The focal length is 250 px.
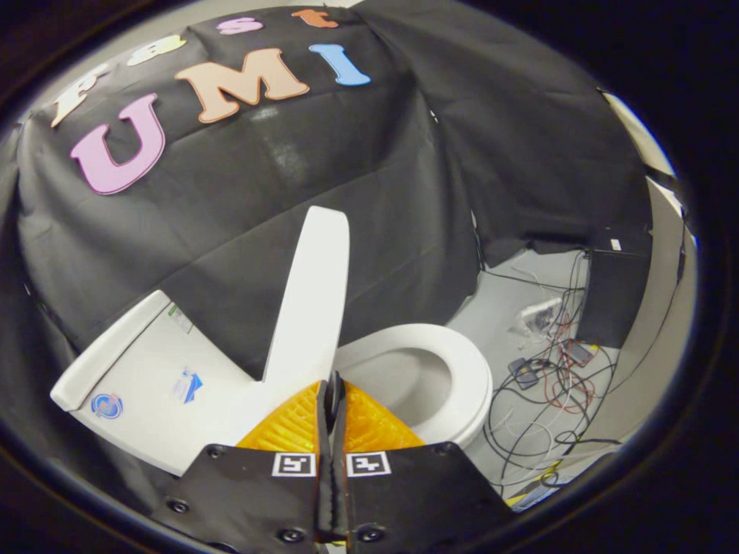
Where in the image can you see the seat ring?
(460, 362)

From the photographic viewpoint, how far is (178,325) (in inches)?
14.35

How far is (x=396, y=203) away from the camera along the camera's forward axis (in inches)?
32.54

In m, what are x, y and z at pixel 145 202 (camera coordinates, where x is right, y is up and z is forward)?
(-0.563, 0.234, 0.428)

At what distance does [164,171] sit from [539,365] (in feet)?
4.149

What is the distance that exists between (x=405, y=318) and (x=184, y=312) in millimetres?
720

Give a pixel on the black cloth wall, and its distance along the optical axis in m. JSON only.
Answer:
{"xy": [221, 201], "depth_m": 0.546}

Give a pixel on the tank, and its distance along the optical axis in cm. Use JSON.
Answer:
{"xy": [145, 368], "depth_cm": 23.2}

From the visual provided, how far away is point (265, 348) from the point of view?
2.237 feet

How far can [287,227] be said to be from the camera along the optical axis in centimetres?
65.9

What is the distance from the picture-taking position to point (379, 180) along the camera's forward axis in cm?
78.6

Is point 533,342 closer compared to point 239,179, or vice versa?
point 239,179

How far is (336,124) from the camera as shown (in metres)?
0.651

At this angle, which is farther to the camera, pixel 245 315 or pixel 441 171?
pixel 441 171

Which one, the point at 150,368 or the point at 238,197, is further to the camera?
the point at 238,197

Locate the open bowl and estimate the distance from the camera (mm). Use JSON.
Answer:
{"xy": [409, 381], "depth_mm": 462}

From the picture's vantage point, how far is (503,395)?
0.596m

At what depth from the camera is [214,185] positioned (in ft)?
1.717

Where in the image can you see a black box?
(613, 295)

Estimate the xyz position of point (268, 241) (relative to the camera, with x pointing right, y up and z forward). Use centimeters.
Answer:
(-27.1, 11.2, 63.8)

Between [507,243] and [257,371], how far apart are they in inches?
51.16

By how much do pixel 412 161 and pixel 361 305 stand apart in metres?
0.633
